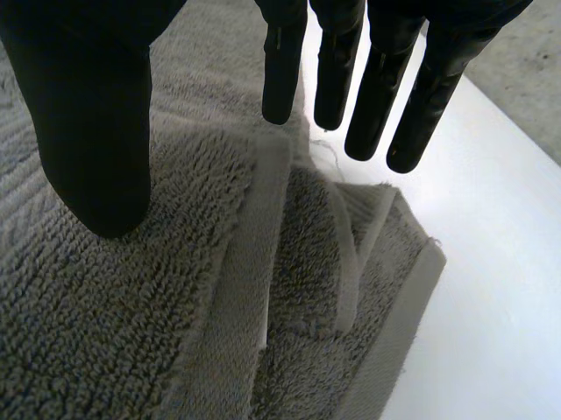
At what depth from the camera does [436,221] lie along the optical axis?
9.59 inches

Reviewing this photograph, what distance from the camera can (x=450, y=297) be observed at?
200mm

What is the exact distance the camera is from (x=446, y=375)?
0.548ft

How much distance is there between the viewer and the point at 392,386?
144mm

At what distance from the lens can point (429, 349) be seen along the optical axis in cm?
17.1

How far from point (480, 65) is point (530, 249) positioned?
0.338 meters

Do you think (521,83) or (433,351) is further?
(521,83)

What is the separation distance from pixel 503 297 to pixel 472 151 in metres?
0.179

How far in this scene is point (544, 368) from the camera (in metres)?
0.203

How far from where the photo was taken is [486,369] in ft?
0.595

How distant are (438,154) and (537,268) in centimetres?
12.0

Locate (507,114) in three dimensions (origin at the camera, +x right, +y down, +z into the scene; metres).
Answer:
(0.331, -0.134, 0.490)

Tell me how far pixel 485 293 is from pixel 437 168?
0.384 feet

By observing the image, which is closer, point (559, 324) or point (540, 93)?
point (559, 324)

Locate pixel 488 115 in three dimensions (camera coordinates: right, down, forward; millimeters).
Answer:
(280, -122, 454)

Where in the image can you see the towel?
(132, 306)

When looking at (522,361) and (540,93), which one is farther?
(540,93)

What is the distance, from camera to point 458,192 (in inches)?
11.19
